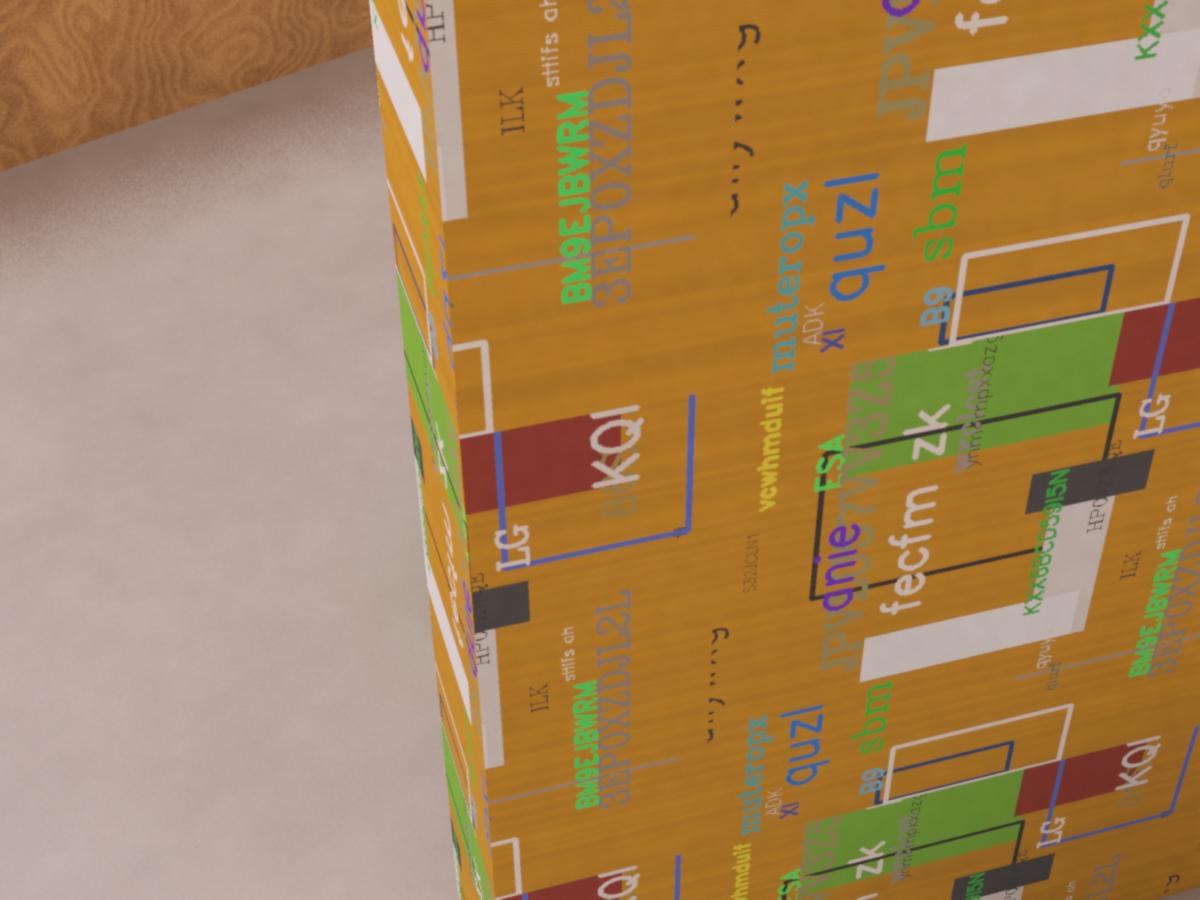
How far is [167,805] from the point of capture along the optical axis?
510mm

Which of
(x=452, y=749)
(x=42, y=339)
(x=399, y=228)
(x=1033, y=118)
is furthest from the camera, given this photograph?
(x=42, y=339)

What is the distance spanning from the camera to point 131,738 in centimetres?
52.9

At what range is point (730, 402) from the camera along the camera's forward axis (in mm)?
325

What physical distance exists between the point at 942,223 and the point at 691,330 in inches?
1.89

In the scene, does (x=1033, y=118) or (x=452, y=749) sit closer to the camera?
(x=1033, y=118)

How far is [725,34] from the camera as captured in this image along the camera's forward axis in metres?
0.277

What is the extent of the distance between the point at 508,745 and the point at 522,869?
0.042 meters

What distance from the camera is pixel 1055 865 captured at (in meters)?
0.456

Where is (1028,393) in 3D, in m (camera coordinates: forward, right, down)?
(0.346, 0.083, -0.011)

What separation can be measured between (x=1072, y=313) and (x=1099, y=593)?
0.270 ft

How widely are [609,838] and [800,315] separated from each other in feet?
0.457

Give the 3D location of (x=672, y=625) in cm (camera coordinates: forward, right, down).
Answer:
(35.8, 1.5, 3.5)

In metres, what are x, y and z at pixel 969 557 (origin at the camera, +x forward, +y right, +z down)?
(0.371, 0.077, 0.022)

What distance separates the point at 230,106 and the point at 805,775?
1.733 feet

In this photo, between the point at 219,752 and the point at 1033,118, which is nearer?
the point at 1033,118

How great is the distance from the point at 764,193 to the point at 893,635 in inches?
4.77

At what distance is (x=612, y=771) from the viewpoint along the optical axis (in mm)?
381

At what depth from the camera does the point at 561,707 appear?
363mm

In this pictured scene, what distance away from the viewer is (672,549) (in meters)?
0.344

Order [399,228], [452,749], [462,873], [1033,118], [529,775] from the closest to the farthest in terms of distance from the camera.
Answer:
[1033,118] < [399,228] < [529,775] < [452,749] < [462,873]

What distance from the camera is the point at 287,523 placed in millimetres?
602
